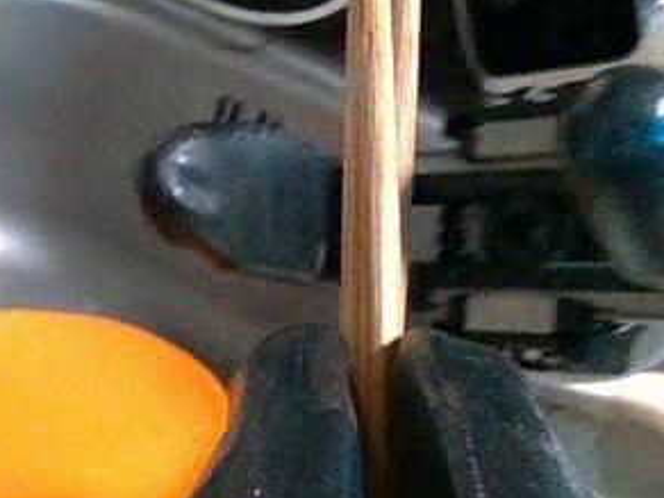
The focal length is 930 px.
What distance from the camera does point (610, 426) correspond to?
0.327 meters

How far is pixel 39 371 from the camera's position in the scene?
40.5 centimetres

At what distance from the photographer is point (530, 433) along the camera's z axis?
0.072m

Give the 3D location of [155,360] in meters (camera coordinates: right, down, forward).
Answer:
(-0.086, 0.056, 0.441)

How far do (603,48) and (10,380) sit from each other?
11.51 inches

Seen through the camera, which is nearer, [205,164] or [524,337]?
[205,164]

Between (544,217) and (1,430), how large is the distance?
0.262 metres

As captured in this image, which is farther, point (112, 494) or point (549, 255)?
point (112, 494)

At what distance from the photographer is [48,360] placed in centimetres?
41.3

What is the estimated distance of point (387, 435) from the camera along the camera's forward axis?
3.31 inches

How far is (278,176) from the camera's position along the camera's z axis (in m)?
0.185

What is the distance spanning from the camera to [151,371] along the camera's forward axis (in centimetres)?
43.4

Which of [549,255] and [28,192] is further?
[28,192]

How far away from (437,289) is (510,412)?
13.3cm

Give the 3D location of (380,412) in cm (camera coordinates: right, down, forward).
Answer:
(0.5, 1.6, 8.6)

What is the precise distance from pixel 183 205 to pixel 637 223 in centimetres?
7.2

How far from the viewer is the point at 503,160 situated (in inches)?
7.93
